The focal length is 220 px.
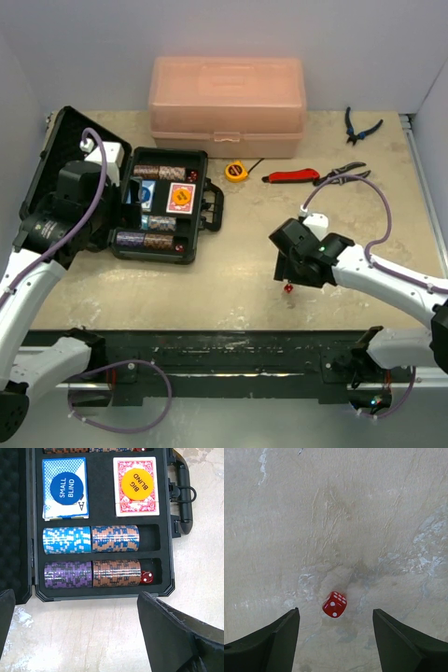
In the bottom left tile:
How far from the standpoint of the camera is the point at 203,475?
415mm

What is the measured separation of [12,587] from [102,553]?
140 millimetres

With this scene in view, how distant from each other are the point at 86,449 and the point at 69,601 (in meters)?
0.245

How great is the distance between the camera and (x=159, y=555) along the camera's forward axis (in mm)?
340

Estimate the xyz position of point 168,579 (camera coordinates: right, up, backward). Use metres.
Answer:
(0.084, -0.029, -0.342)

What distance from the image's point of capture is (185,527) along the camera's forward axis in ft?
1.220

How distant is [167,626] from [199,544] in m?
0.340

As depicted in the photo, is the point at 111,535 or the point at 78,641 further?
the point at 78,641

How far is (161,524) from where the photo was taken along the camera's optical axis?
344 mm

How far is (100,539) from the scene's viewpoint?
1.016 feet

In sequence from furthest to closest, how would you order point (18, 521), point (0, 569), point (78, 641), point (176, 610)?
point (78, 641) > point (18, 521) > point (0, 569) > point (176, 610)

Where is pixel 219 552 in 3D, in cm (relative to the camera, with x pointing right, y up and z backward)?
(18.9, 1.3, -41.1)

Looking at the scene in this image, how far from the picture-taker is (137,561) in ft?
1.066

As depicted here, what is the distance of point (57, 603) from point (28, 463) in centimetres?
22.8

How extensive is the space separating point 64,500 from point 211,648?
0.286 m

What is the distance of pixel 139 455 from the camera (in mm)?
339

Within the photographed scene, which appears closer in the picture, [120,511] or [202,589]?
[120,511]

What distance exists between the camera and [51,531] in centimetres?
30.5

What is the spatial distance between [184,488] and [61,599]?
27.3cm

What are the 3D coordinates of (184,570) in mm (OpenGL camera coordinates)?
(126, -18, -400)

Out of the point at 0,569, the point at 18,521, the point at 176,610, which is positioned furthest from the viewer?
the point at 18,521

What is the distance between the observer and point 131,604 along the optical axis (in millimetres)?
383
